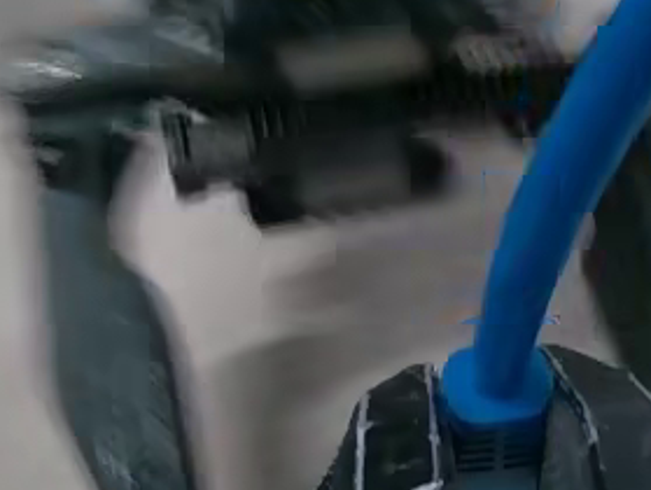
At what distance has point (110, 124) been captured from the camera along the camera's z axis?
0.129 meters

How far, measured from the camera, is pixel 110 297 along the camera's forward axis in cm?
11.7

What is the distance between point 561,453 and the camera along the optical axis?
0.079 meters

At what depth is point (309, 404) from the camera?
15.1 cm

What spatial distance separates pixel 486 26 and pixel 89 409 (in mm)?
75

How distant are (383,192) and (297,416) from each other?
39 millimetres

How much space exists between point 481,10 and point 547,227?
66 millimetres

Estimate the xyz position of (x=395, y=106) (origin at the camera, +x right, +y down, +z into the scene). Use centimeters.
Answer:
(1.0, -2.0, 13.4)

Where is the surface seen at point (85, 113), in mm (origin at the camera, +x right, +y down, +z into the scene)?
(-33, -18, 129)

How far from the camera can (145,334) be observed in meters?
0.114

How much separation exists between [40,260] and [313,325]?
0.052 m

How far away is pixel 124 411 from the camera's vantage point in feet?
0.360

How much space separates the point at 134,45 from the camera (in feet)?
0.426

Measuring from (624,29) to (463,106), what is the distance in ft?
0.237

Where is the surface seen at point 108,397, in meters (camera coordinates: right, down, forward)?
(-0.026, 0.018, 0.111)

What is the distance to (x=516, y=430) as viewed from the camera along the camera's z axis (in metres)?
0.085

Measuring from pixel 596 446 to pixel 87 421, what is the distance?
0.208 feet

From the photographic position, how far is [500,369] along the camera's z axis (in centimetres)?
8.3
